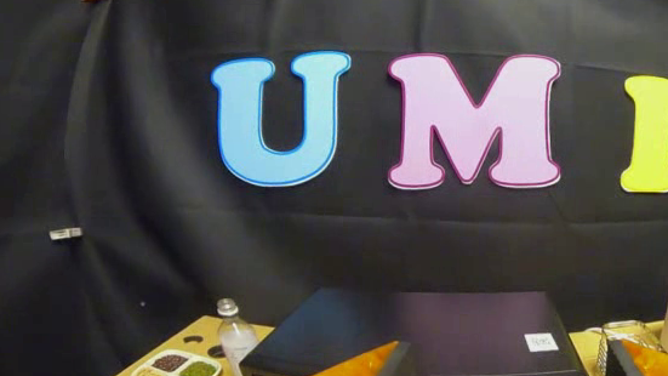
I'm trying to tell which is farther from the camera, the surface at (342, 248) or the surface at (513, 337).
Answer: the surface at (342, 248)
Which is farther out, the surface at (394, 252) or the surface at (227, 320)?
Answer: the surface at (394, 252)
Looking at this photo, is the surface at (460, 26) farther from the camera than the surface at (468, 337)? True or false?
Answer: true
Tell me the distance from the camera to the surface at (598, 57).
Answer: 0.682 meters
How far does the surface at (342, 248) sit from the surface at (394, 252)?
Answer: 0.114 meters
